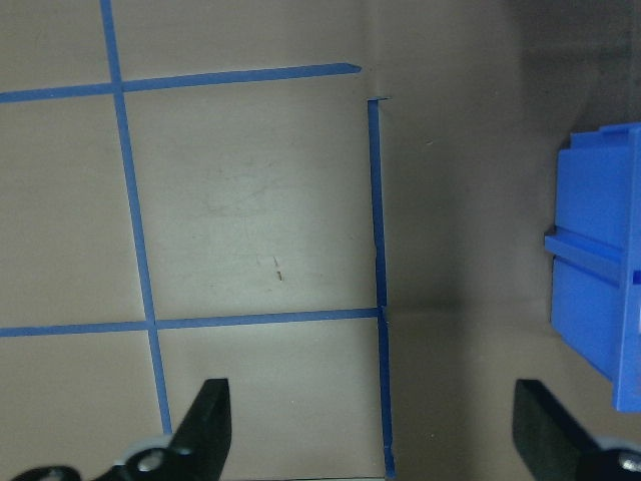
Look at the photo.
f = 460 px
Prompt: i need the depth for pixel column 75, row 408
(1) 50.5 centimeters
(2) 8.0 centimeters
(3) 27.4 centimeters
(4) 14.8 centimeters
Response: (1)

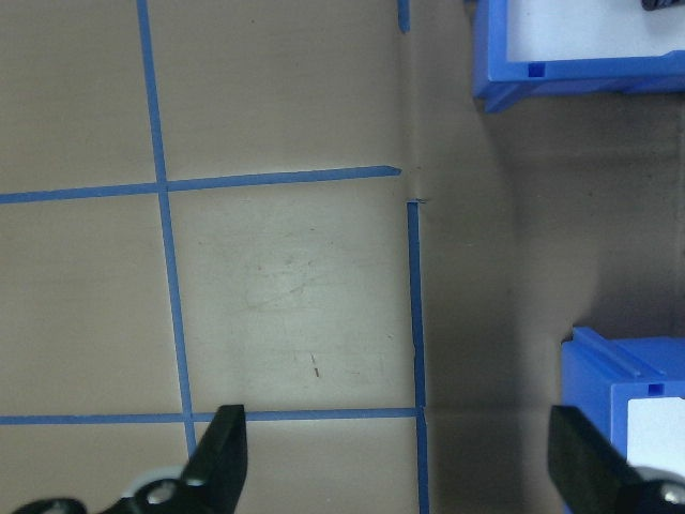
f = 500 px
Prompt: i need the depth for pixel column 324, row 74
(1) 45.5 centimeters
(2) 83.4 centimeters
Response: (1)

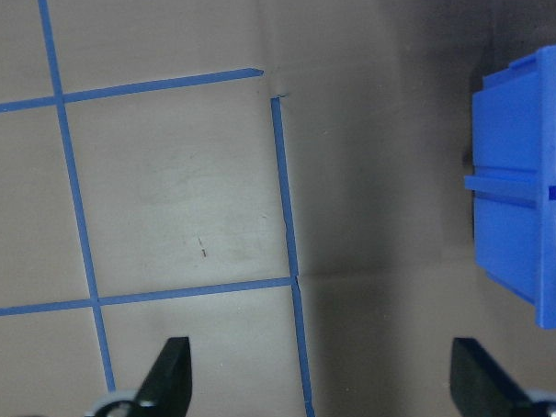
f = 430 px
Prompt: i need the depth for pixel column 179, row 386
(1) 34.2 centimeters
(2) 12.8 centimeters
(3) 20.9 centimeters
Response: (2)

